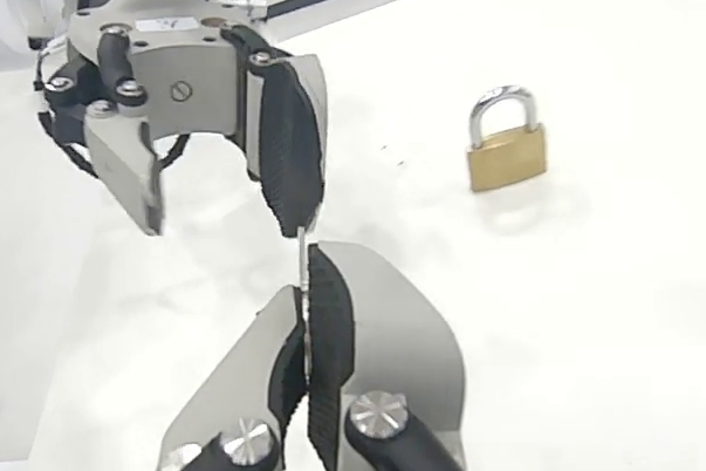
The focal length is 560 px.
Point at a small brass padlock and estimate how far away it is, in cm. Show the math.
Pixel: (507, 157)
Edge pixels: (471, 142), (544, 133)
Apparent size = √((544 - 471)² + (142 - 133)²) = 74 px
Actual size ≈ 4.1 cm
Distance from the camera = focal length × actual size / apparent size = 560 × 4.1 / 74 = 31.0 cm
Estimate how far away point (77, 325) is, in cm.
39.8
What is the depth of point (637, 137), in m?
0.323
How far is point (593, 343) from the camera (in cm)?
25.4
